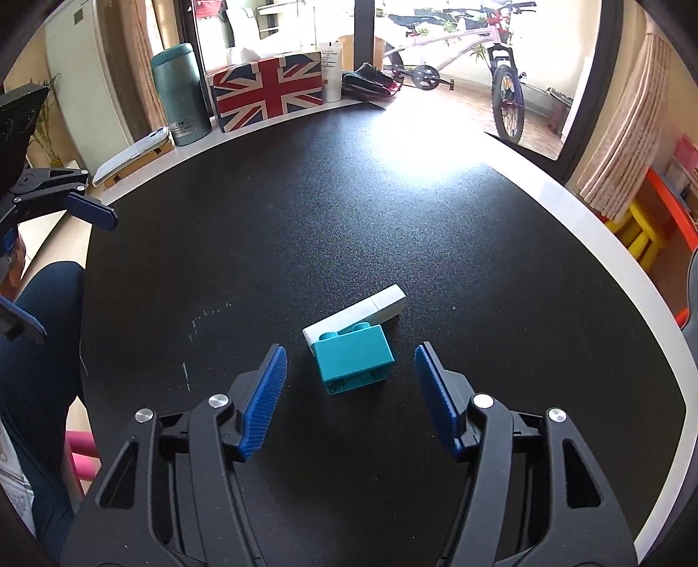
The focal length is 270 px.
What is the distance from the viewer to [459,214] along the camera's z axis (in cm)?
20.8

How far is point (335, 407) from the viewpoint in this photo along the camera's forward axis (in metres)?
0.127

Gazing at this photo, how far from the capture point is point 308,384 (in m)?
0.133

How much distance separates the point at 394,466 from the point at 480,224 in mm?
190

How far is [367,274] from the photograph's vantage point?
17.3cm

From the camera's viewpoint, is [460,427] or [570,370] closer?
[460,427]

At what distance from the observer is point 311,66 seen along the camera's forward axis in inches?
11.66

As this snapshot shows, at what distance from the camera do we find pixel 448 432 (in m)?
0.068

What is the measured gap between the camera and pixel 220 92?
10.38 inches

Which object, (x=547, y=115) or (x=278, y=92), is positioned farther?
(x=547, y=115)

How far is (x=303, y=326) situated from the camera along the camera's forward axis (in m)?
0.152

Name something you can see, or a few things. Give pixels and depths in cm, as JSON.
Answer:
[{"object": "white plastic bar", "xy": [356, 315], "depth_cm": 13.4}, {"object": "black counter", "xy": [392, 209], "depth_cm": 20.9}, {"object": "flag-printed box", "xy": [271, 89], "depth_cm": 29.8}, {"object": "small teal plastic building brick", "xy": [353, 359], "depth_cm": 10.9}]

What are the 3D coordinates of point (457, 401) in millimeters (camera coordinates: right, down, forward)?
(35, 38, 75)

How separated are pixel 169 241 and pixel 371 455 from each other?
0.725 ft

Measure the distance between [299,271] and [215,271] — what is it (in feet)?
0.205

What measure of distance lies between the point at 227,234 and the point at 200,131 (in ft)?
0.817

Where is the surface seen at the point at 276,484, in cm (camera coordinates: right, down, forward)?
(-3.6, 10.0, 10.2)
